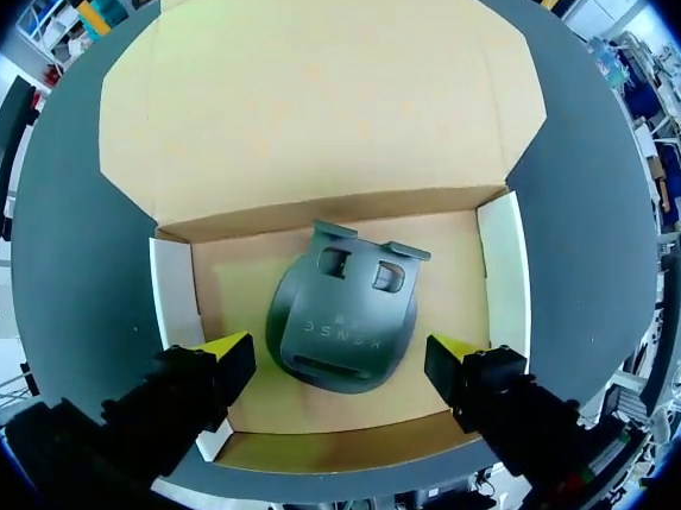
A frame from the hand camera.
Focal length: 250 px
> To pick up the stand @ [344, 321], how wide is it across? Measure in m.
about 0.082 m
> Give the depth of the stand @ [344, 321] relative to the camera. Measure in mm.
about 118 mm
